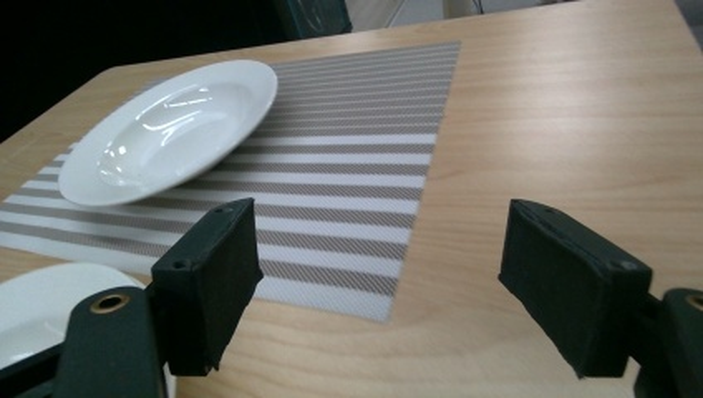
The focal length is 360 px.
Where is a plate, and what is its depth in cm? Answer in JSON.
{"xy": [166, 136], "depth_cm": 37.9}
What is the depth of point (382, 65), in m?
0.372
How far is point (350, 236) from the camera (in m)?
0.228
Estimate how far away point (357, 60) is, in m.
0.395
